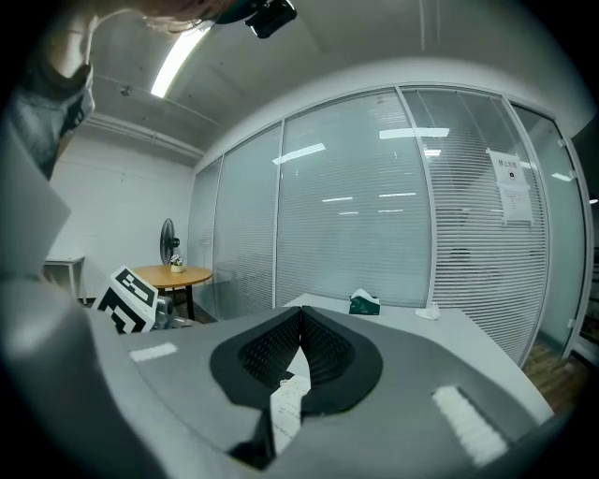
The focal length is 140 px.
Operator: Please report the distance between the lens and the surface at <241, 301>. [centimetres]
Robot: 134.1
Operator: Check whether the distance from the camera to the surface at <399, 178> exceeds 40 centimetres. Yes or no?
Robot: Yes.
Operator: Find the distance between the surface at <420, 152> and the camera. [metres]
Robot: 0.623
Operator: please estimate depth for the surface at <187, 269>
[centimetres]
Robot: 140.2
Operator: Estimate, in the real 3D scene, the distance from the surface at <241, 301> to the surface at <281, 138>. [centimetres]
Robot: 165.4
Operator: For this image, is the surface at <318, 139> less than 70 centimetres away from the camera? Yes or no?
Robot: No.
